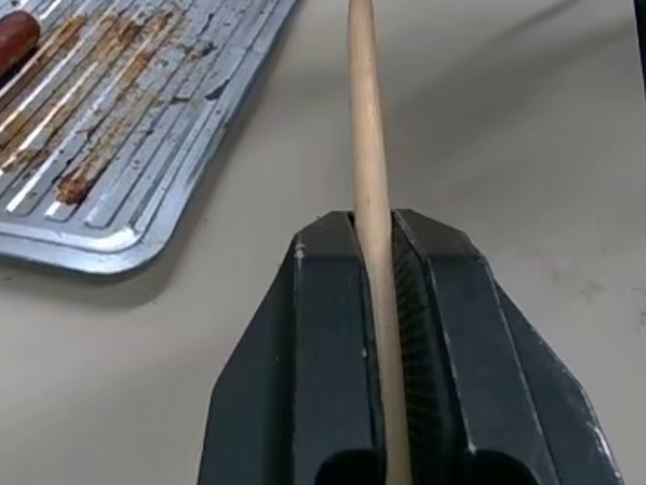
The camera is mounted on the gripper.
Between the wooden skewer at column 369, row 198 and the spot at column 185, row 68, the one that comes first in depth is the wooden skewer at column 369, row 198.
Measured from the camera, the spot at column 169, row 126 is 0.25 m away.
The spot at column 568, row 320 is farther from the camera than the spot at column 405, row 257 by 0.12 m.
The depth of the spot at column 178, row 342 is 0.19 m.
